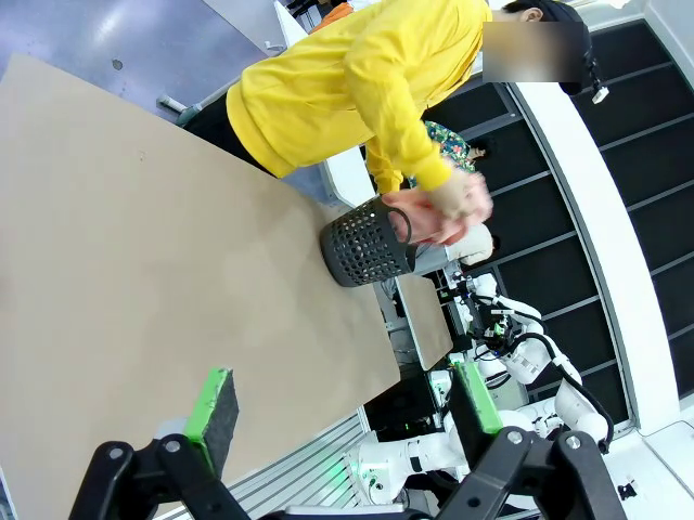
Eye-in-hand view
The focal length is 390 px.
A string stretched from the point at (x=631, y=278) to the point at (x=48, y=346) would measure 4.48 m.
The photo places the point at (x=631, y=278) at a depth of 3.36 m.
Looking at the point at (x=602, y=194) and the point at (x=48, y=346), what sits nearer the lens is the point at (x=48, y=346).
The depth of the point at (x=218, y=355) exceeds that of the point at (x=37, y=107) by 0.19 m.
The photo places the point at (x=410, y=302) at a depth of 2.14 m.
